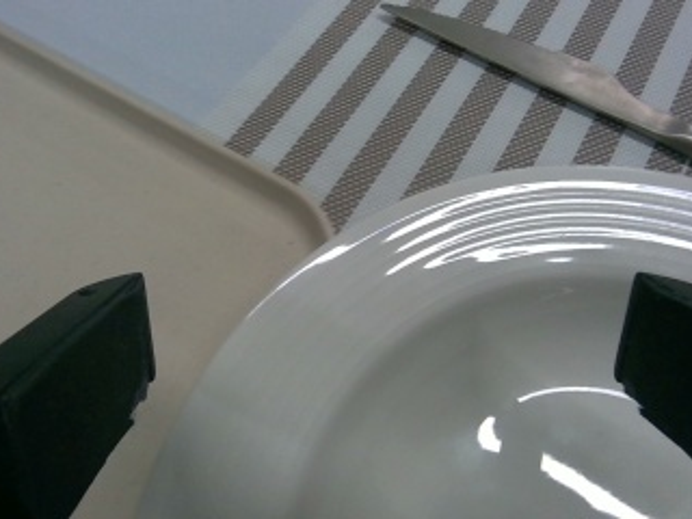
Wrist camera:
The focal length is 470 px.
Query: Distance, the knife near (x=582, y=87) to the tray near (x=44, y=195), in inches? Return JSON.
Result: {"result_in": 8.0}
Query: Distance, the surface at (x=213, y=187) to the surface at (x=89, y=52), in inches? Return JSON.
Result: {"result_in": 3.7}
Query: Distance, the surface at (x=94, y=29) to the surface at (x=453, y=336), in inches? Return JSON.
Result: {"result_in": 7.9}
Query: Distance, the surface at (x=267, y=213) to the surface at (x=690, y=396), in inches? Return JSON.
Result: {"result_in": 4.9}
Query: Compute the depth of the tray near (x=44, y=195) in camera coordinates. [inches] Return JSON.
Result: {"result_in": 6.6}
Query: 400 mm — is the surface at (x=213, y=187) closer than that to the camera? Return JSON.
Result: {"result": true}
